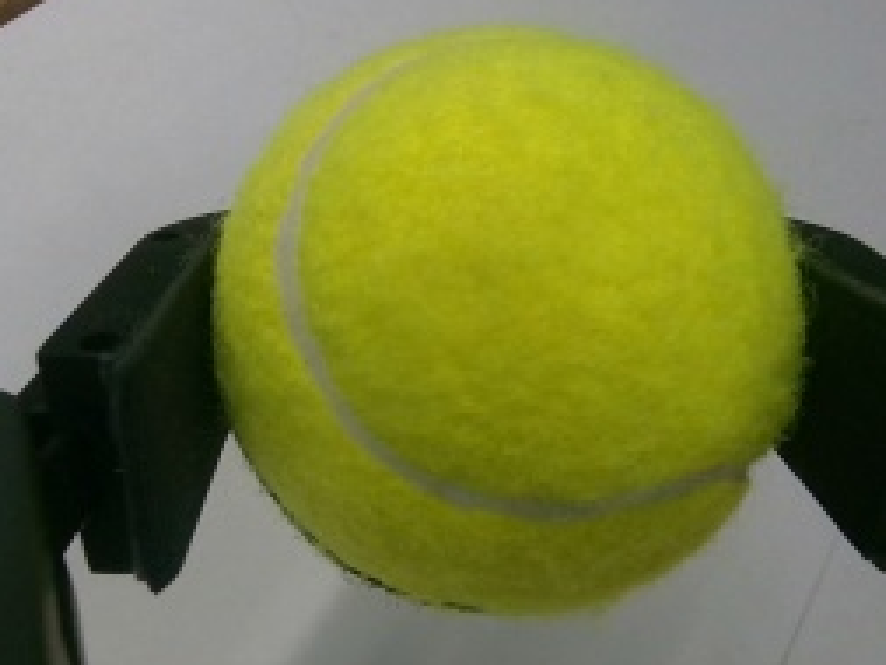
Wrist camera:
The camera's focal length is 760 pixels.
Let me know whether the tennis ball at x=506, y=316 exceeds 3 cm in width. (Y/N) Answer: Y
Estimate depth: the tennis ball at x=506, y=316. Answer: 0.077 m
